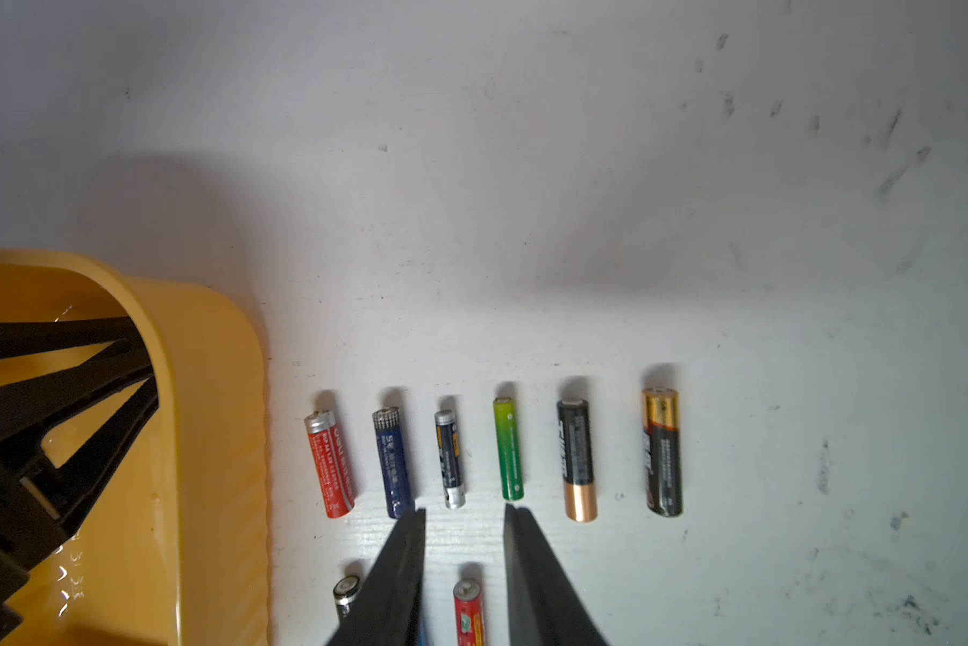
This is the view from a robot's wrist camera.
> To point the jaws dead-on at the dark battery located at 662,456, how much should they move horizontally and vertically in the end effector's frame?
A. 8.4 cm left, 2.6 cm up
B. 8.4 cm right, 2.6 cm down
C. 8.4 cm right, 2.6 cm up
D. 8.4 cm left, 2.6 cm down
B
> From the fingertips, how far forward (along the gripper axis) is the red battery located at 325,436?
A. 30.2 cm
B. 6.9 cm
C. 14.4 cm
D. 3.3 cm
B
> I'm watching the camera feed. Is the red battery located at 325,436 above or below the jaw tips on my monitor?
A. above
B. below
A
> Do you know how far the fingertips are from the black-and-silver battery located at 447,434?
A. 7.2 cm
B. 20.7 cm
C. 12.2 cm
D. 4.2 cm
A
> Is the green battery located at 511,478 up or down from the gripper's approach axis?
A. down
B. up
A
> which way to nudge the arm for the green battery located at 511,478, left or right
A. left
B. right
B
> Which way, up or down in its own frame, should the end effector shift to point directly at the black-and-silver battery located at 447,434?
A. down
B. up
A
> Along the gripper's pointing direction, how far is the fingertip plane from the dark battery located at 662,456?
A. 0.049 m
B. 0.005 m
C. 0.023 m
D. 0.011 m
A
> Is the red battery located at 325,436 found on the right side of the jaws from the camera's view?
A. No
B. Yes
A
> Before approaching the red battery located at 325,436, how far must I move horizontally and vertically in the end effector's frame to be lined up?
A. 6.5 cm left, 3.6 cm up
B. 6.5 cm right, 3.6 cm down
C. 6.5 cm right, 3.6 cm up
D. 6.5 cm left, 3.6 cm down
D
